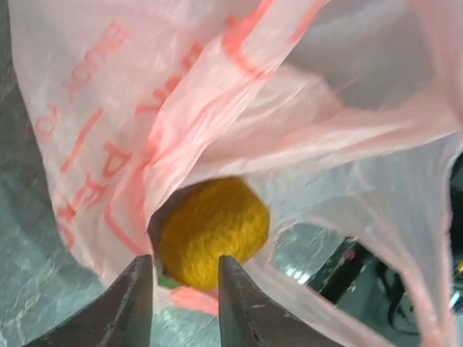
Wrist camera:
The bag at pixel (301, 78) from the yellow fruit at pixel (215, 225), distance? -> Somewhere around 0.085m.
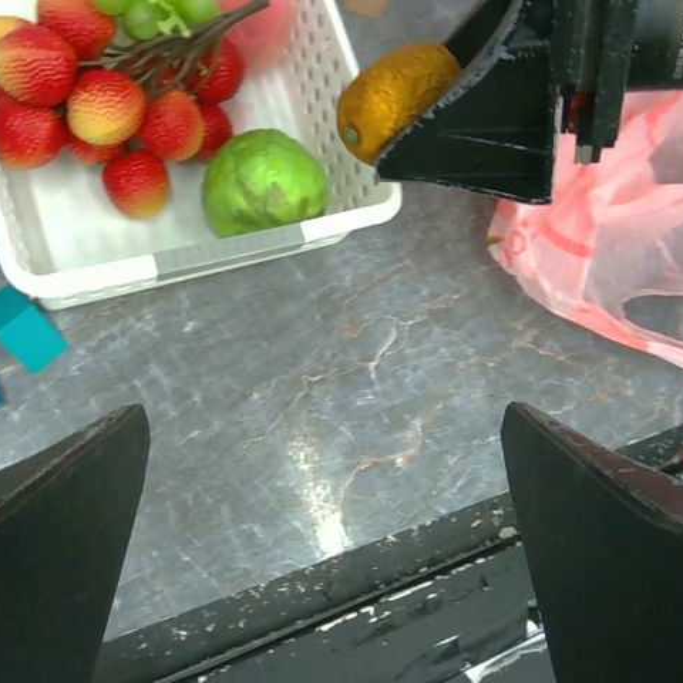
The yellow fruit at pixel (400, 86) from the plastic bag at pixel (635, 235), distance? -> Somewhere around 0.299m.
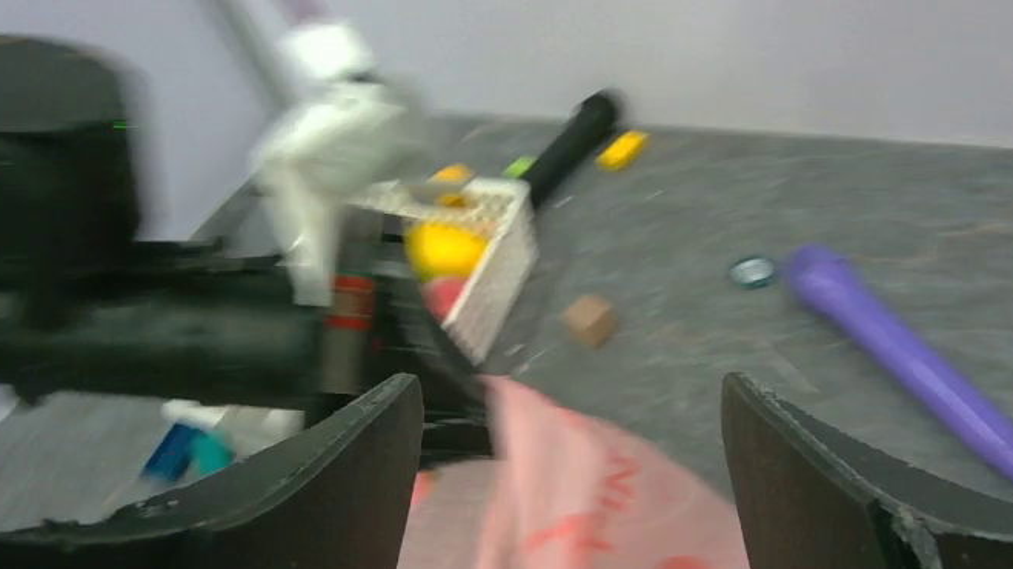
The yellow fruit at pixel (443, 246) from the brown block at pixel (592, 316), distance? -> Somewhere around 0.170m.
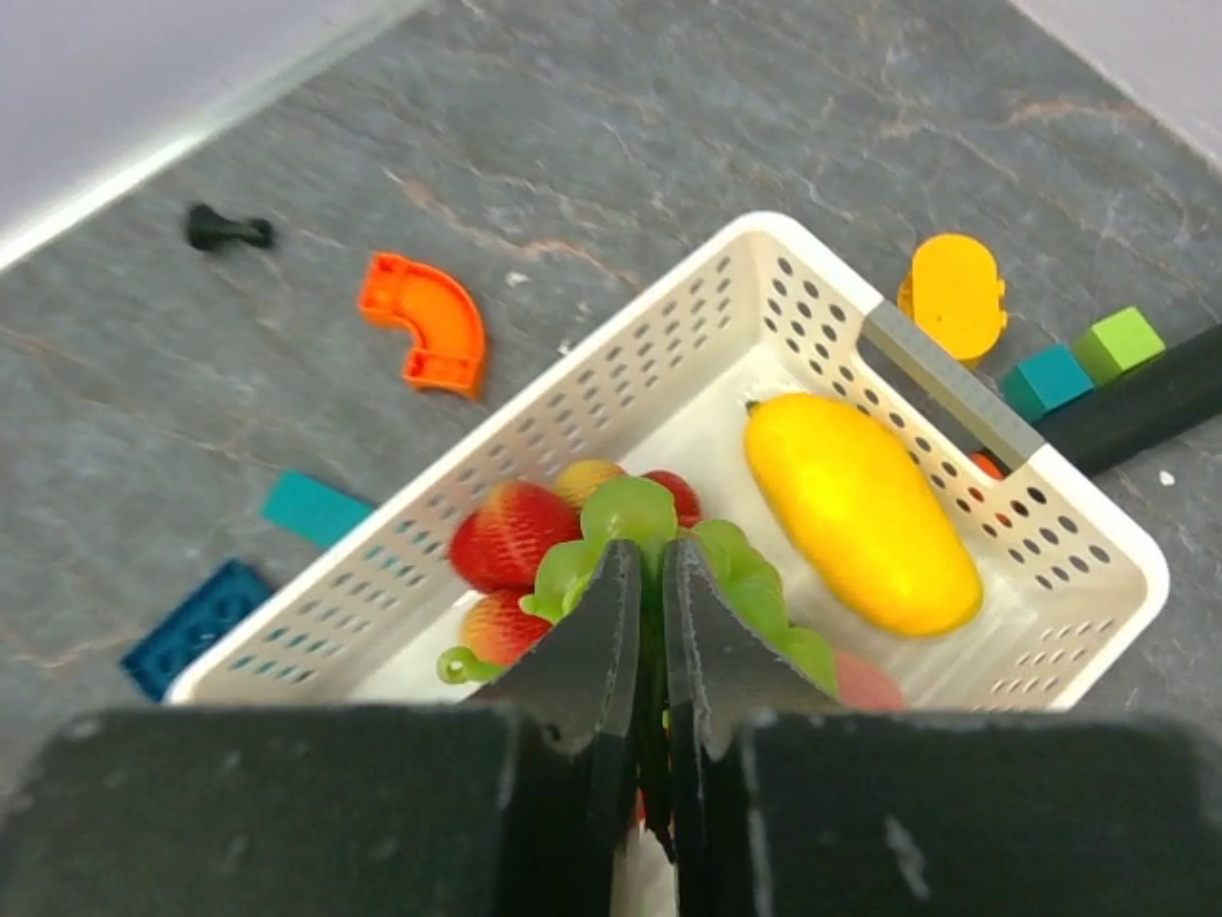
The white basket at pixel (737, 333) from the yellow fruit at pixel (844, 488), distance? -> Somewhere around 0.098m.
